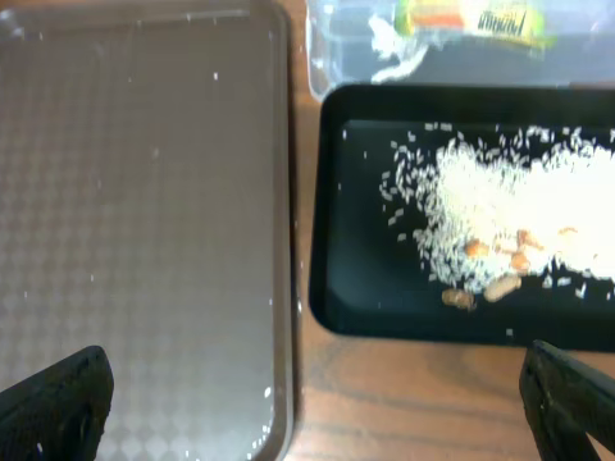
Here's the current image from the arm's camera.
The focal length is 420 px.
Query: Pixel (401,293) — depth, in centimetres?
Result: Roughly 30.5 centimetres from the viewpoint.
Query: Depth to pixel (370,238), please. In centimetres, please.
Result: Estimated at 31.7 centimetres.
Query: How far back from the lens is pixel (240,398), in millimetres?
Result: About 292 millimetres from the camera.
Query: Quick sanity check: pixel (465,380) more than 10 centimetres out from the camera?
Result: Yes.
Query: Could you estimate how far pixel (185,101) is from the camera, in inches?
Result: Maybe 14.2 inches.
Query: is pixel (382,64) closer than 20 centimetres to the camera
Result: No.
